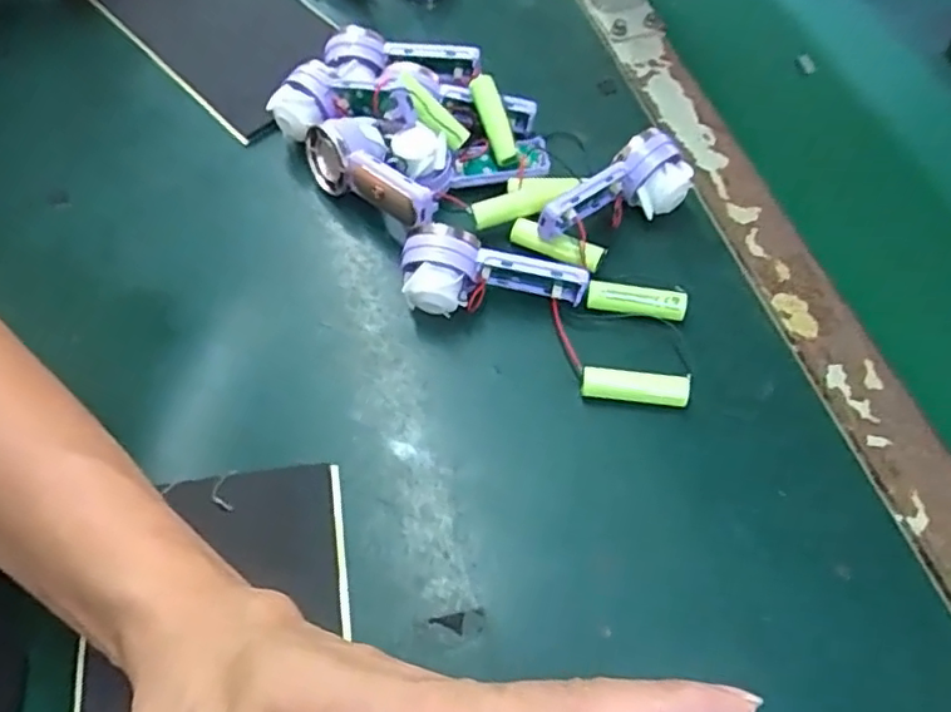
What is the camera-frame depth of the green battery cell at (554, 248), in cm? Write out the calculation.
Opposite edges: (511, 228), (600, 262)
True span across the view ≈ 5.1 cm
Span in pixels = √((600 − 511)² + (262 − 228)²) = 95 px
Focal length ≈ 740 px
Distance from the camera = focal length × true span / span in pixels = 740 × 5.1 / 95 = 39.7 cm
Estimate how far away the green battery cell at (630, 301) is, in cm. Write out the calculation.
Opposite edges: (586, 294), (687, 307)
True span across the view ≈ 5.3 cm
Span in pixels = √((687 − 586)² + (307 − 294)²) = 102 px
Distance from the camera = focal length × true span / span in pixels = 740 × 5.3 / 102 = 38.5 cm
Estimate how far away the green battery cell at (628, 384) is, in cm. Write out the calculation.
Opposite edges: (581, 382), (689, 393)
True span across the view ≈ 5.3 cm
Span in pixels = √((689 − 581)² + (393 − 382)²) = 109 px
Distance from the camera = focal length × true span / span in pixels = 740 × 5.3 / 109 = 36.0 cm
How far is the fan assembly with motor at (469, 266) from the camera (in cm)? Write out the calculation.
Opposite edges: (402, 247), (578, 304)
True span across the view ≈ 9.5 cm
Span in pixels = √((578 − 402)² + (304 − 247)²) = 185 px
Distance from the camera = focal length × true span / span in pixels = 740 × 9.5 / 185 = 38.0 cm
